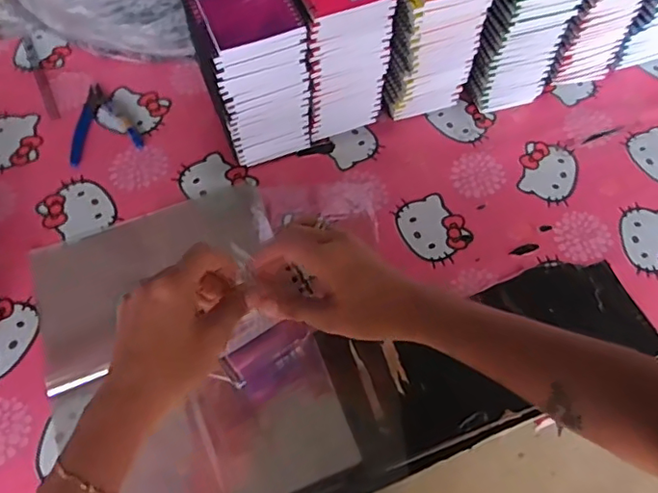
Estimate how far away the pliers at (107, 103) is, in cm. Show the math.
Edges: (98, 84), (72, 167)
Physical size across the view ≈ 10.8 cm
Apparent size = √((98 − 72)² + (167 − 84)²) = 87 px
Focal length ≈ 560 px
Distance from the camera = focal length × physical size ÷ apparent size = 560 × 10.8 ÷ 87 = 69.5 cm
